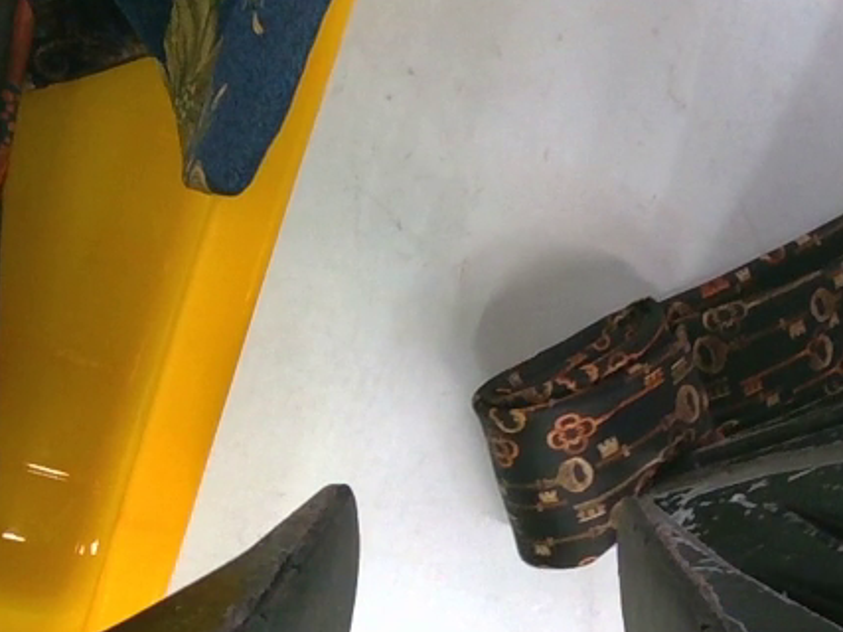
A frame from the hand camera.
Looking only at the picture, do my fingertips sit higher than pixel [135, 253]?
no
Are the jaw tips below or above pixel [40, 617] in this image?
above
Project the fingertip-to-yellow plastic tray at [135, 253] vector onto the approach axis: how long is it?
approx. 71 mm
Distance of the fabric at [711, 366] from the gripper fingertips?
approx. 105 mm
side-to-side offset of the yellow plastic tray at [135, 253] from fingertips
left: 79 mm
